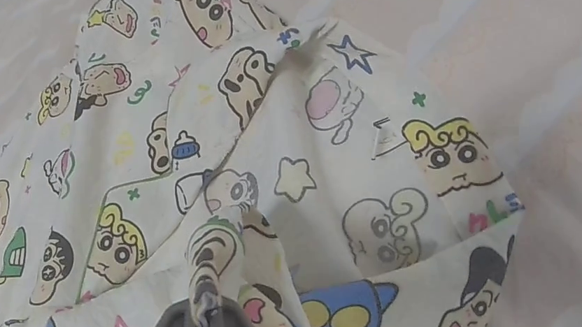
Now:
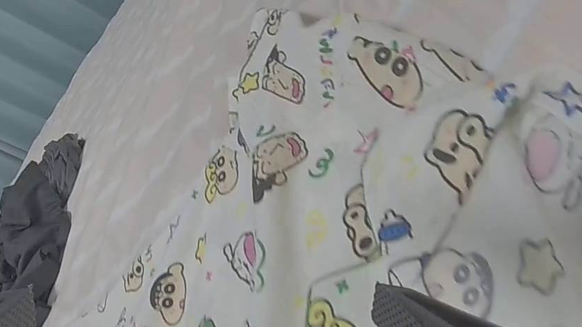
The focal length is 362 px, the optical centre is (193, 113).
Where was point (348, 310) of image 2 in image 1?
[134, 214]
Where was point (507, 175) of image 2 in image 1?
[281, 106]
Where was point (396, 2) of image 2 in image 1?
out of view
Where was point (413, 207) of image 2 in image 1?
[202, 130]
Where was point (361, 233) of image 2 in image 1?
[160, 153]
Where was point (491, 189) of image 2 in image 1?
[267, 117]
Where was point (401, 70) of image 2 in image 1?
[216, 15]
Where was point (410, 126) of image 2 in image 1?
[210, 60]
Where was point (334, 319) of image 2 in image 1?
[121, 221]
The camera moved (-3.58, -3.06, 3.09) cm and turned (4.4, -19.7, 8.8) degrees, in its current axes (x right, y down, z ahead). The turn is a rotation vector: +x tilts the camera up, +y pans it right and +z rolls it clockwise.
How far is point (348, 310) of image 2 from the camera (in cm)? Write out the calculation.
In image 1: (134, 214)
Lens distortion: too large to triangulate
Estimated depth ~ 17.2 cm
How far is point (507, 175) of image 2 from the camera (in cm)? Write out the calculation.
In image 1: (281, 106)
Lens distortion: too large to triangulate
Estimated depth ~ 13.3 cm
